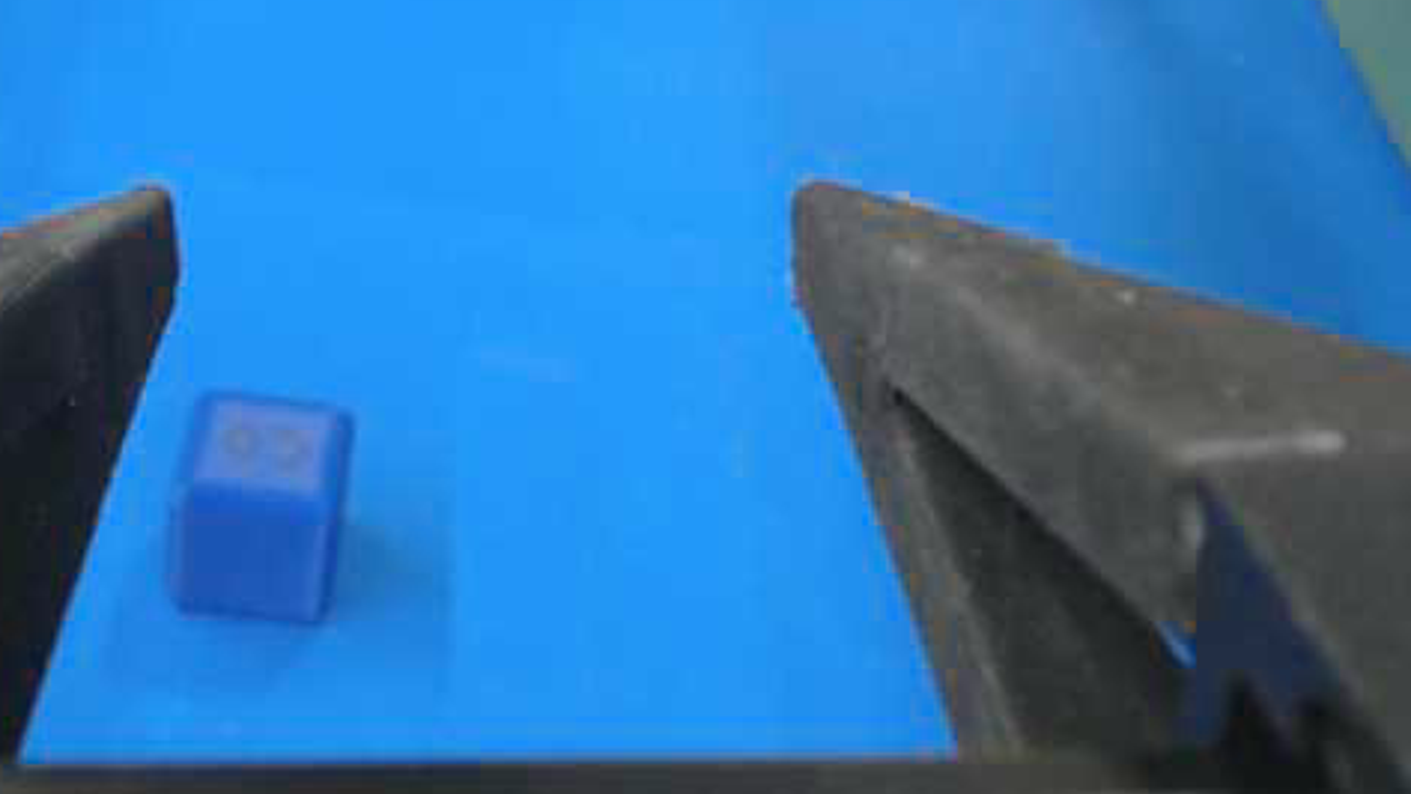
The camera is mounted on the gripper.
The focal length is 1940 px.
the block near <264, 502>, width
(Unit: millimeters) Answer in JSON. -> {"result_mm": 37}
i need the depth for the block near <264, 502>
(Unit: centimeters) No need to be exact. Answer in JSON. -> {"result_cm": 45}
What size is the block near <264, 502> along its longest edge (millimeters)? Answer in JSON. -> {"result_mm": 55}
